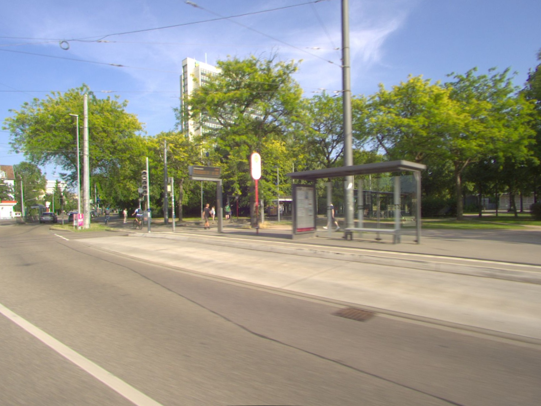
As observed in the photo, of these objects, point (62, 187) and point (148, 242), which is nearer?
point (148, 242)

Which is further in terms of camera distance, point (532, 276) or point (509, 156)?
point (509, 156)

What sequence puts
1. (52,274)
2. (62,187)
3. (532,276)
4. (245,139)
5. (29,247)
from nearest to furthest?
(532,276), (52,274), (29,247), (245,139), (62,187)

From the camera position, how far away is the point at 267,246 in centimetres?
1082

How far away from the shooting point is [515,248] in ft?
32.8

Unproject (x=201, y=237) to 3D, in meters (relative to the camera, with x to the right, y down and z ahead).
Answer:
(-2.90, 1.40, 13.73)

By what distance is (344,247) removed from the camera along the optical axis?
1025 centimetres

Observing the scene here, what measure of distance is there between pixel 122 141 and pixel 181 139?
588 centimetres

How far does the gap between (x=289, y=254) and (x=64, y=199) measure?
40.0m

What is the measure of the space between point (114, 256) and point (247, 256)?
4.57m

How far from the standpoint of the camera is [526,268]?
21.8 feet

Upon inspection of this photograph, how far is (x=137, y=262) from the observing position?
971 centimetres

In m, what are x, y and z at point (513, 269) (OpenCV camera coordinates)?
(4.70, 1.24, 6.54)

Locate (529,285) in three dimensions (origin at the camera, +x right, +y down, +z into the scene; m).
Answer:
(4.61, 1.41, 6.00)

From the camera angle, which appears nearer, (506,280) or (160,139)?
(506,280)

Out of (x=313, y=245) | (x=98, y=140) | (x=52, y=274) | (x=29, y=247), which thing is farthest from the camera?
(x=98, y=140)

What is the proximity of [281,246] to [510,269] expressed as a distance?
19.4ft

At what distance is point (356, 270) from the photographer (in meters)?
7.58

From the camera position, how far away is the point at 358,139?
24997 millimetres

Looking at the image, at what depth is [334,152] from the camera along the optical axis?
106ft

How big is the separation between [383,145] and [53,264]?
24.2m

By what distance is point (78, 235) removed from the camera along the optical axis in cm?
1905

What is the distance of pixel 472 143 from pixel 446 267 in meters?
22.4
